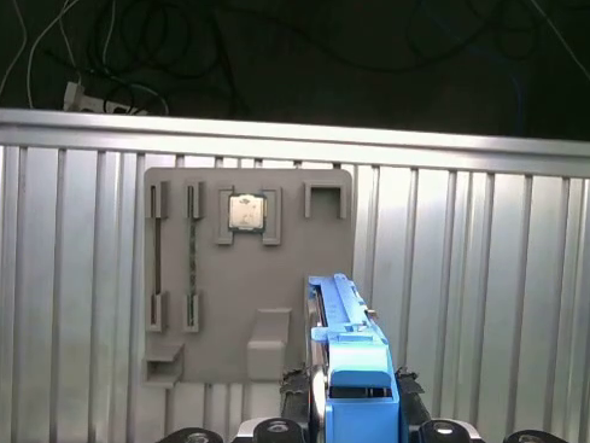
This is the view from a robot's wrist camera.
<question>Given the surface at 494,345 and the surface at 537,41, return the one closer to the camera.
(A) the surface at 537,41
(B) the surface at 494,345</question>
<answer>B</answer>
<question>Given the surface at 268,431 and the surface at 538,244, return the one closer to the camera.
(A) the surface at 538,244
(B) the surface at 268,431</question>
<answer>B</answer>
<question>Given the surface at 361,249 and the surface at 355,439, return the one closer to the camera.
(A) the surface at 355,439
(B) the surface at 361,249</question>
<answer>A</answer>
<question>What depth does the camera see the surface at 238,133 at?
(A) 17.0 cm
(B) 28.6 cm
(C) 48.1 cm</question>
<answer>C</answer>
<question>distance the surface at 494,345 and the surface at 361,249
(A) 17.2 cm
(B) 26.3 cm</question>
<answer>A</answer>
<question>Between the surface at 355,439 and the surface at 537,41, how far is it?
(A) 433.4 cm
(B) 299.3 cm
(C) 206.7 cm
(D) 142.7 cm</question>
<answer>D</answer>
<question>What is the direct line distance between the surface at 538,244 and the surface at 238,133?
(A) 32.9 cm
(B) 59.9 cm</question>
<answer>A</answer>
